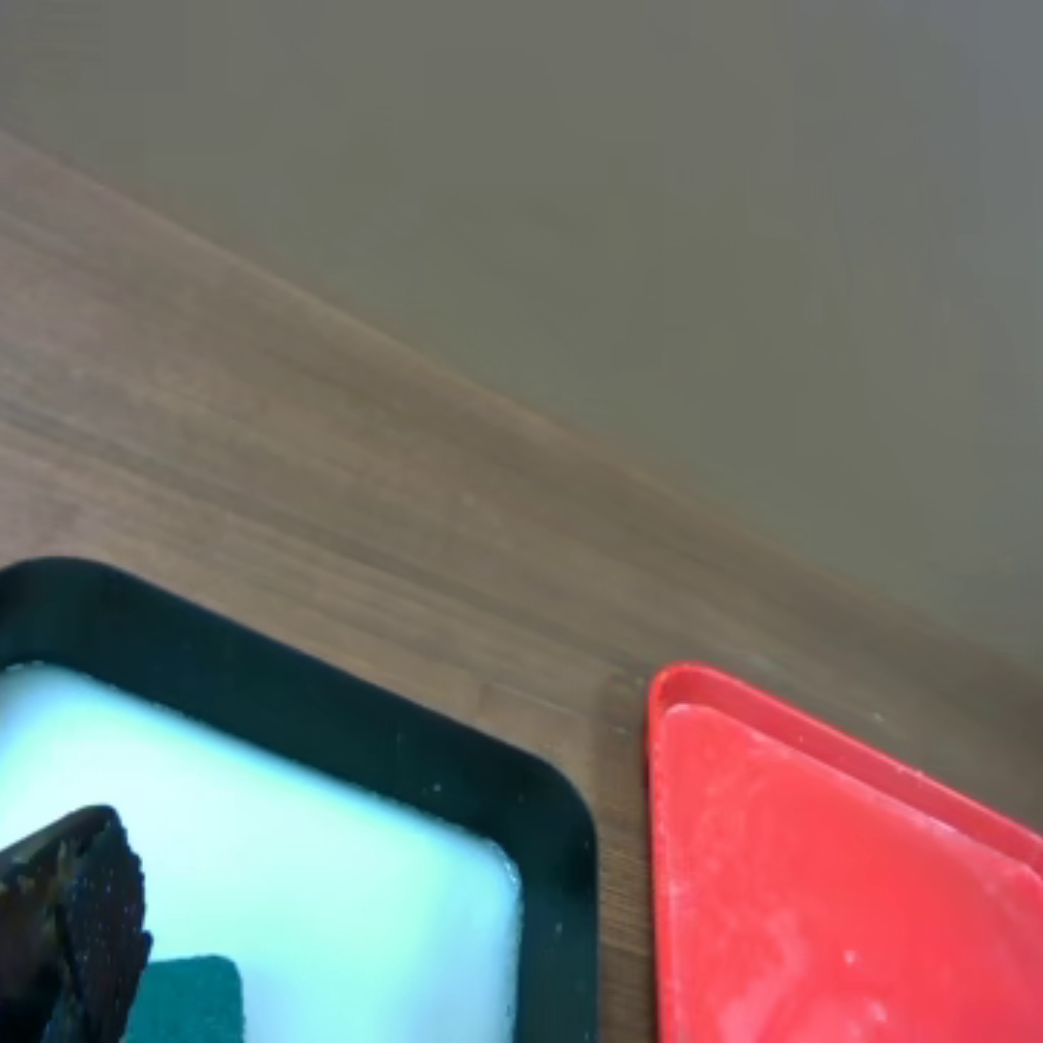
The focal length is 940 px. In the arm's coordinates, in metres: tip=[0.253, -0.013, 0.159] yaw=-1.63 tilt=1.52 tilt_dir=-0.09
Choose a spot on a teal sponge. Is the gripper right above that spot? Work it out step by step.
Teal sponge: at (181, 998)
Spot straight below the gripper: below the picture
Gap right in the picture ~ -0.017 m
Gap up in the picture ~ 0.058 m
Picture right, in the arm's axes = (cos(yaw), sin(yaw)) = (cos(-1.63), sin(-1.63)) = (-0.059, -0.998)
Picture up, in the arm's axes = (-sin(yaw), cos(yaw)) = (0.998, -0.059)
Move = gap right * picture right + gap up * picture up = -0.017 * (-0.059, -0.998) + 0.058 * (0.998, -0.059) = (0.059, 0.014) m
Goal = tip + move = (0.253, -0.013) + (0.059, 0.014) = (0.312, 0.001) m
Length of the move = sqrt(0.059**2 + 0.014**2) = 0.061 m
Lined up (within 0.02 m)? 0.061 >= 0.02, so no
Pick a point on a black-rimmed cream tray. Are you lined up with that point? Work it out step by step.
Black-rimmed cream tray: at (349, 696)
Spot straight below the gripper: below the picture
Gap right in the picture ~ -0.007 m
Gap up in the picture ~ 0.155 m
Picture right, in the arm's axes = (cos(yaw), sin(yaw)) = (cos(-1.63), sin(-1.63)) = (-0.059, -0.998)
Picture up, in the arm's axes = (-sin(yaw), cos(yaw)) = (0.998, -0.059)
Move = gap right * picture right + gap up * picture up = -0.007 * (-0.059, -0.998) + 0.155 * (0.998, -0.059) = (0.155, -0.002) m
Goal = tip + move = (0.253, -0.013) + (0.155, -0.002) = (0.408, -0.015) m
Length of the move = sqrt(0.155**2 + (-0.002)**2) = 0.155 m
Lined up (within 0.02 m)? 0.155 >= 0.02, so no
